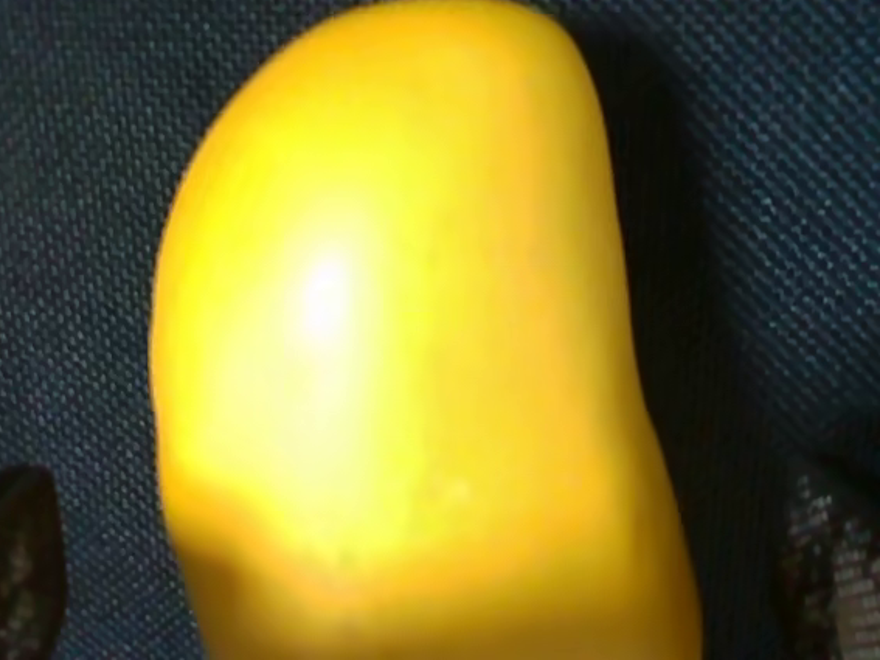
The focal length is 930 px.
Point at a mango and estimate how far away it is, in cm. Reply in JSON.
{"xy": [399, 319], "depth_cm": 9.6}
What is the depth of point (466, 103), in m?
0.099
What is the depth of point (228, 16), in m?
0.138
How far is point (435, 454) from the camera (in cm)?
9.7
